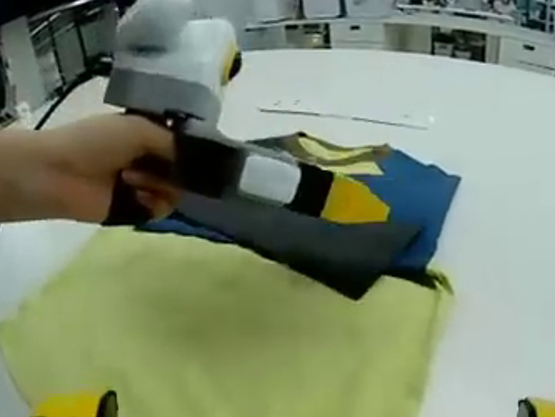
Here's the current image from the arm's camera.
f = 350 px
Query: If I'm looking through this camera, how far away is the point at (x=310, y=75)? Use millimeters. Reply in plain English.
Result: The camera is separated from the point at (x=310, y=75) by 794 millimetres.
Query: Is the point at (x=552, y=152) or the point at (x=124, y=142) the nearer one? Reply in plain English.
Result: Comparing how far the point at (x=552, y=152) and the point at (x=124, y=142) are from the camera, the nearer is the point at (x=124, y=142).
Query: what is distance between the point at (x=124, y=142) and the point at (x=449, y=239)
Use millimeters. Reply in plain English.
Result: The actual distance between the point at (x=124, y=142) and the point at (x=449, y=239) is close to 255 millimetres.
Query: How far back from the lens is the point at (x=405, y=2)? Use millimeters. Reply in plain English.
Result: The range from the camera to the point at (x=405, y=2) is 4713 millimetres.
